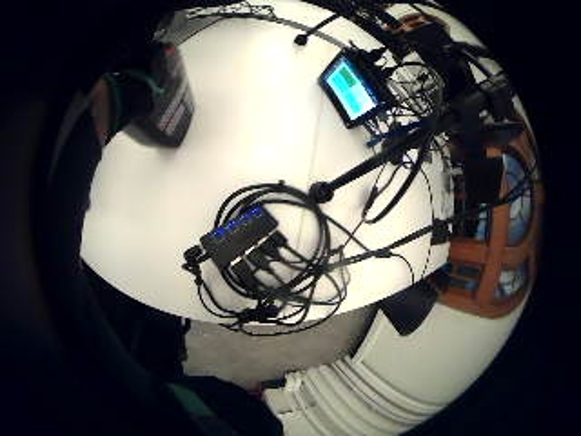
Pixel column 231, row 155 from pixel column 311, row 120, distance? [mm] 149 mm
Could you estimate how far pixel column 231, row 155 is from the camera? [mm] 179 mm
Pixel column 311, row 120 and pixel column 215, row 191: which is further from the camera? pixel column 311, row 120
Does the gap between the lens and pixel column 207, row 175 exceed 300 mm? no
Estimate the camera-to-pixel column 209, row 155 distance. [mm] 170 mm
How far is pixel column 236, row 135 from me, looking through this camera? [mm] 181 mm
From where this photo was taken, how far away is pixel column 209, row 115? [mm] 171 mm
